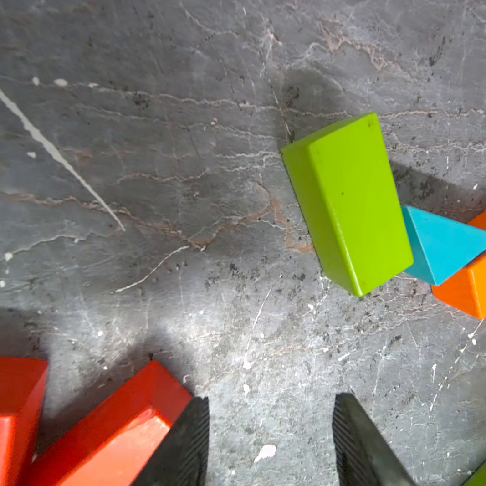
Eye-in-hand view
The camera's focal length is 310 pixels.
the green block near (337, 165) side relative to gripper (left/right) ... Right.
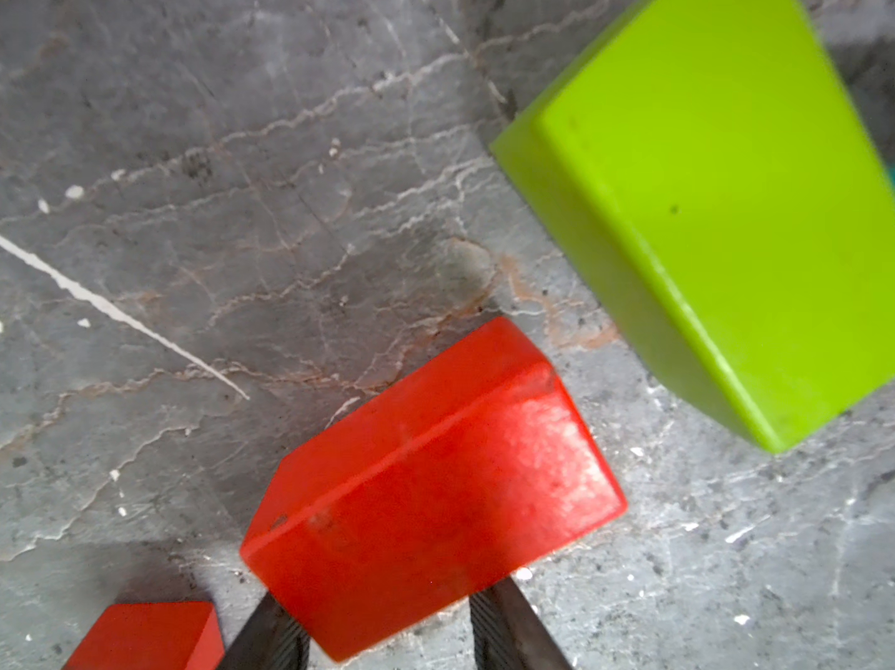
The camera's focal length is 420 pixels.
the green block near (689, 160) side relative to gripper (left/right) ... Right.
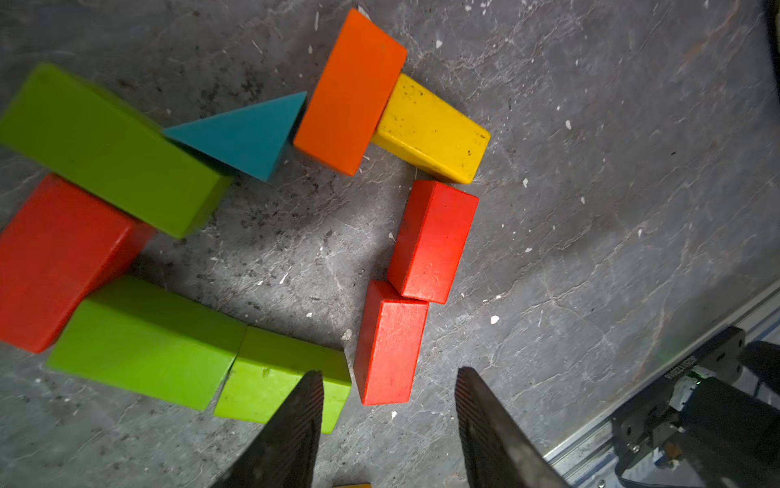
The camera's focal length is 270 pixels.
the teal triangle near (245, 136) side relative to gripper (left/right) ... Left.
